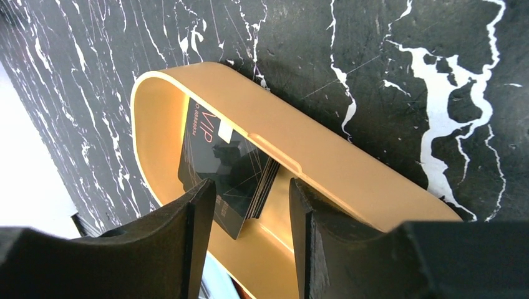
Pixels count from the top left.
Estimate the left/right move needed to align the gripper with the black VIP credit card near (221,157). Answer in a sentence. The TCP must translate sideways to align with the black VIP credit card near (221,157), by 0.016 metres left.
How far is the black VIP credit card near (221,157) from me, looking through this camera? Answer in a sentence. From the viewpoint of this photo, the black VIP credit card near (221,157) is 0.149 metres away.
